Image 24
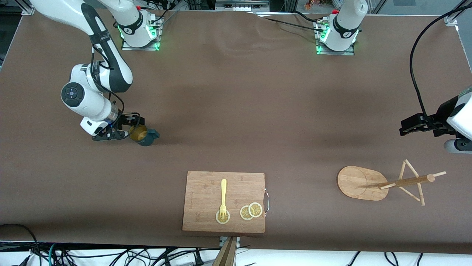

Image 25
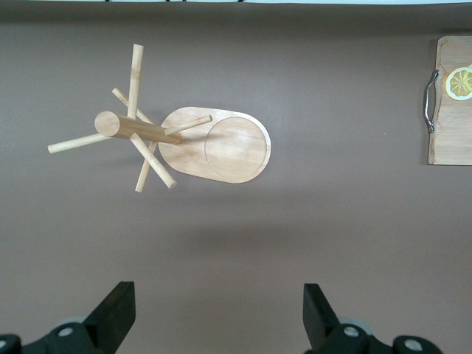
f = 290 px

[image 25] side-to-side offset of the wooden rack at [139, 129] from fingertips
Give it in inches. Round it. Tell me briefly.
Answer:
Roughly 4 in left.
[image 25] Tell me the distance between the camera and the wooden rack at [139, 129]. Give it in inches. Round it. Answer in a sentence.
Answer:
It's roughly 13 in from the lens.
